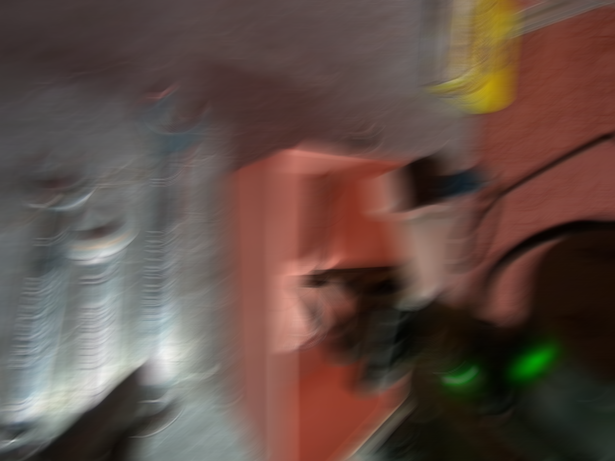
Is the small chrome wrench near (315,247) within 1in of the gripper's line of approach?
no
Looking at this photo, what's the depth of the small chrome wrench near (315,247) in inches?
11.2
